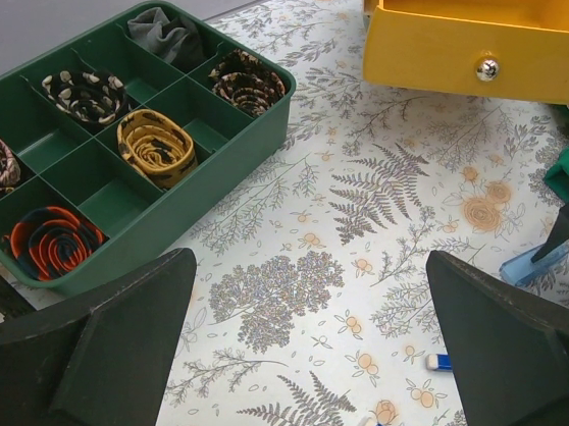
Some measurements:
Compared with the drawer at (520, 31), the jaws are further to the left in the image.
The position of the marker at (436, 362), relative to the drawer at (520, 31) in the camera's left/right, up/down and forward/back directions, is 7.1 cm left, 28.8 cm down and 0.6 cm forward.
